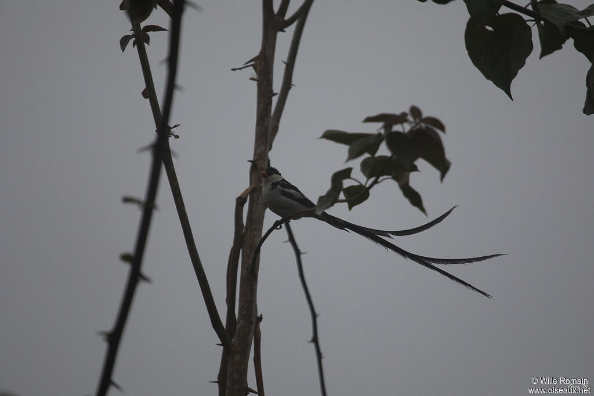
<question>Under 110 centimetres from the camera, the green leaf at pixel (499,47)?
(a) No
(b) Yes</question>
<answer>(b)</answer>
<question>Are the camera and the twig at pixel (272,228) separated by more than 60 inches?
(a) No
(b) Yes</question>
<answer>(a)</answer>
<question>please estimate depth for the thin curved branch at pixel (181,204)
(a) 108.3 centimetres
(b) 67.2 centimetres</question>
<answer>(b)</answer>
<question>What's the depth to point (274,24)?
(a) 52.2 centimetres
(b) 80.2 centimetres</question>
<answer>(b)</answer>
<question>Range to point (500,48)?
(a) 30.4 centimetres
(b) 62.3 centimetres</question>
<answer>(b)</answer>
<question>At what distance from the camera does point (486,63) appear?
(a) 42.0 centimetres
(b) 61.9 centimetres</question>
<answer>(b)</answer>
